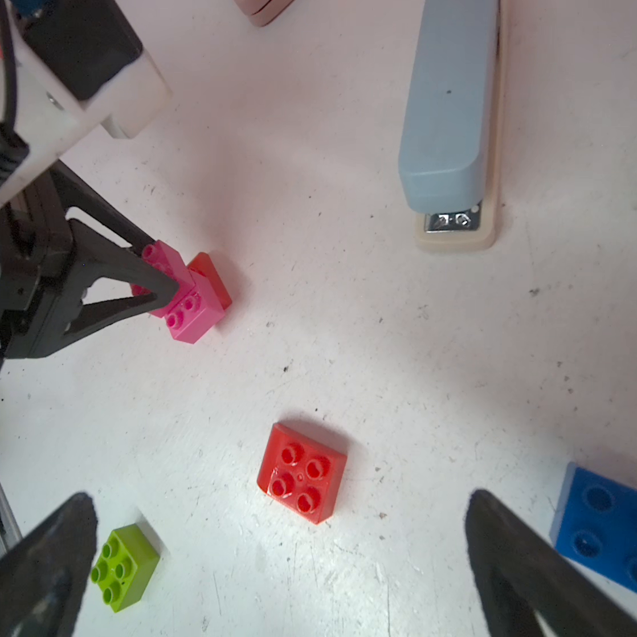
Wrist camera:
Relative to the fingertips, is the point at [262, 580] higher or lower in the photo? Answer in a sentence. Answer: In the photo, the point at [262, 580] appears lower than the fingertips.
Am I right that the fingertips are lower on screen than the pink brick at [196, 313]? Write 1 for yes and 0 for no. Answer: 1.
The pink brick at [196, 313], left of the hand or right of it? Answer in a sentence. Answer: In the photo, the pink brick at [196, 313] is found to the left of the gripper.
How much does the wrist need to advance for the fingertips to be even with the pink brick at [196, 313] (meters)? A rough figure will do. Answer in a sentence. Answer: Ignoring sideways offset, the pink brick at [196, 313] is ahead of the fingertips along the gripper's axis by 0.16 meters.
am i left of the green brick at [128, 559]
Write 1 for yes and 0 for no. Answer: 0
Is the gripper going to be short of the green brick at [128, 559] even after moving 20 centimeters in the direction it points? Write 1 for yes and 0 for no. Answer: 0
